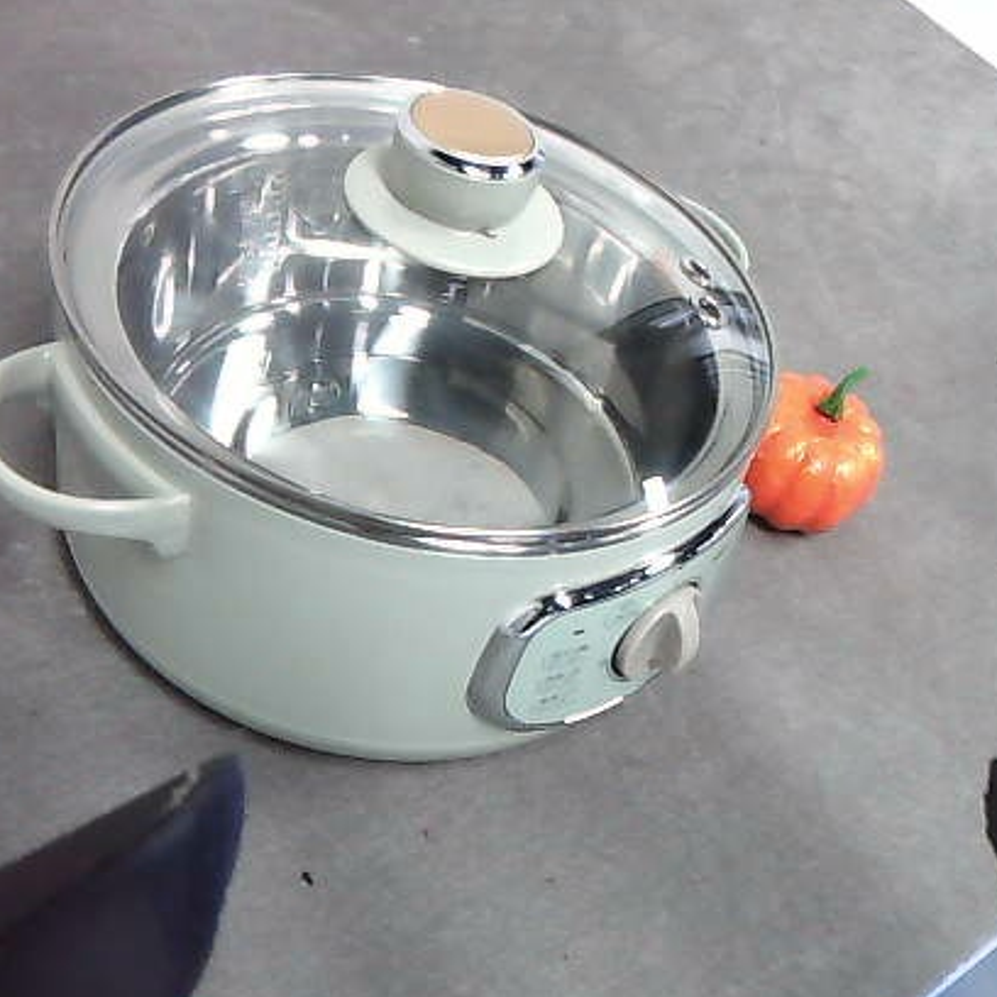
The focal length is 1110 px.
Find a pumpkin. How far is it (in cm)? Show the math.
Location: (814, 455)
Edge pixels: (794, 531), (847, 384)
Span in pixels = sqrt((847 - 794)**2 + (531 - 384)**2) = 156 px
True span ~ 7.7 cm
Depth = focal length * true span / span in pixels = 1110 * 7.7 / 156 = 54.8 cm
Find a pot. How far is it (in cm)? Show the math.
Location: (311, 585)
Edge pixels: (49, 267), (720, 568)
Span in pixels = sqrt((720 - 49)**2 + (568 - 267)**2) = 735 px
True span ~ 22.6 cm
Depth = focal length * true span / span in pixels = 1110 * 22.6 / 735 = 34.1 cm
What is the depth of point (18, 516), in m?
0.433
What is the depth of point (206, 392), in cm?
44.4
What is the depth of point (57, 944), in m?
0.093
